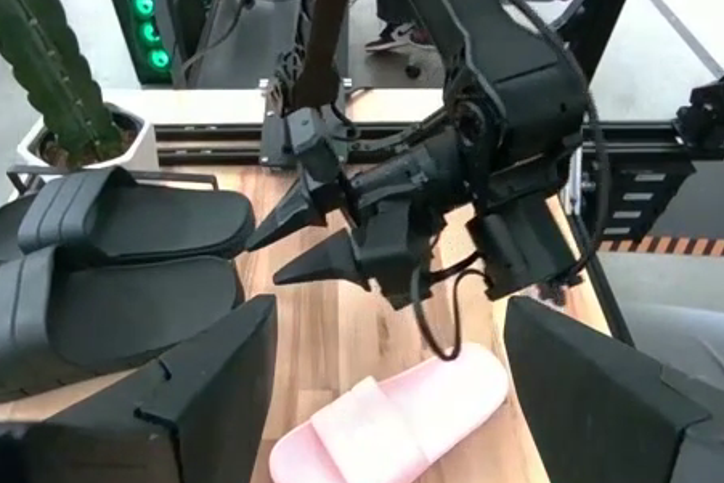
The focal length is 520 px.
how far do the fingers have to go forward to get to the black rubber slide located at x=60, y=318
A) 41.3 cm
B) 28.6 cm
B
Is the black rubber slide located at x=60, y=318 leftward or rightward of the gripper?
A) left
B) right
A
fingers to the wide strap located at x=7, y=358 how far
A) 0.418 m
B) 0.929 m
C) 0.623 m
A
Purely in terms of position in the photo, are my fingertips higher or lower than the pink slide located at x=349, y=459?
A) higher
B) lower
A
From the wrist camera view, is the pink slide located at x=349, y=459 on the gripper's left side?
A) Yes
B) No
A
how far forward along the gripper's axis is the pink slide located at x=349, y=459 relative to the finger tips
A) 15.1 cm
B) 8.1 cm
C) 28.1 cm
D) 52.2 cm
C
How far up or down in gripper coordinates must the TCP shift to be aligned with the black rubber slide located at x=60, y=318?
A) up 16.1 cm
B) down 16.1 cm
B
